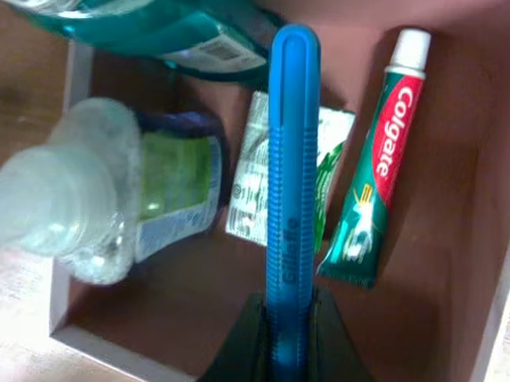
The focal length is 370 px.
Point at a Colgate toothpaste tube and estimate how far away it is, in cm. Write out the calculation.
Pixel: (352, 257)
Edges: (344, 280), (428, 33)
Size in the image = sqrt((428 - 344)**2 + (280 - 33)**2) = 261 px
Real size ~ 14.3 cm
Depth = focal length * real size / size in the image = 370 * 14.3 / 261 = 20.3 cm
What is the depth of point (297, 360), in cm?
8.0
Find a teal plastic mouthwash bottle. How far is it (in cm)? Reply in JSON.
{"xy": [175, 17], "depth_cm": 11.4}
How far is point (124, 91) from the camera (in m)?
0.201
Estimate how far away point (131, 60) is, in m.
0.202
